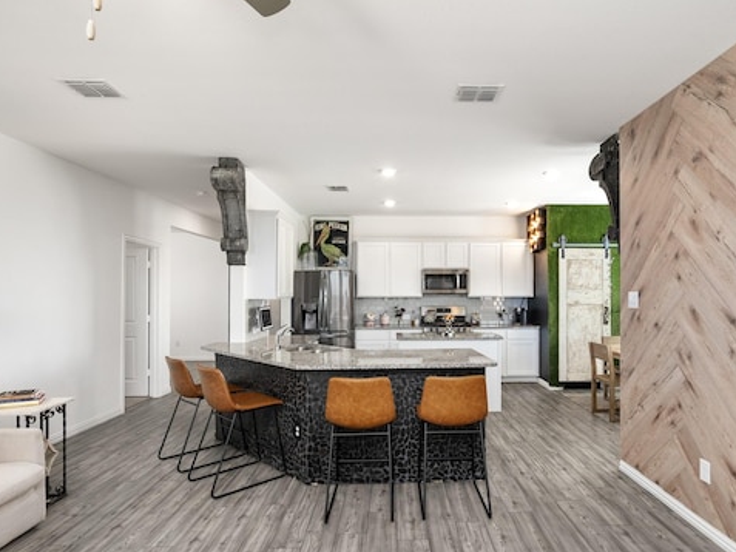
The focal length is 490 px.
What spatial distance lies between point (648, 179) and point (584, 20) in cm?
154

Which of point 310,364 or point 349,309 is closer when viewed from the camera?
point 310,364

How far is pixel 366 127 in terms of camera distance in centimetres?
390

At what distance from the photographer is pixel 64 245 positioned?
16.7 feet

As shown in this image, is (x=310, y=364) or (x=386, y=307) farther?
(x=386, y=307)

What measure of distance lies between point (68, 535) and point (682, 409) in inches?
152

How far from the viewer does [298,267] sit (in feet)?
25.5

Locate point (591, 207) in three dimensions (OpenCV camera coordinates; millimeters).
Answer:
(3354, -1025, 7150)

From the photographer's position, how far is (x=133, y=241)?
632 cm

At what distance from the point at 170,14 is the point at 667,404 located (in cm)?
369

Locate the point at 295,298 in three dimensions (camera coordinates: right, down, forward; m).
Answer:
(-1.01, 0.32, 7.10)

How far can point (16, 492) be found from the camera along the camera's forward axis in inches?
115

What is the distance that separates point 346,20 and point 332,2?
15 centimetres

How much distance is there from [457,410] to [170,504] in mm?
2069

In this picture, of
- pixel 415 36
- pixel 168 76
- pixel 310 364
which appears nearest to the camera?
pixel 415 36

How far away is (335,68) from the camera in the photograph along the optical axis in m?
2.92

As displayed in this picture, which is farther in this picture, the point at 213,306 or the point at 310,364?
the point at 213,306

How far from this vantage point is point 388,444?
3535 mm

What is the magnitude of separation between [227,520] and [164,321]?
4.40 m

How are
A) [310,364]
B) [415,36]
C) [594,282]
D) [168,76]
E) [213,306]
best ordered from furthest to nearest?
1. [213,306]
2. [594,282]
3. [310,364]
4. [168,76]
5. [415,36]

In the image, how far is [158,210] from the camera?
22.8 ft

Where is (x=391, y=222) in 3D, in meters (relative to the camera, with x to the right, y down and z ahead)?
(0.41, -0.89, 8.34)

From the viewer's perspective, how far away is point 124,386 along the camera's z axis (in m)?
6.32
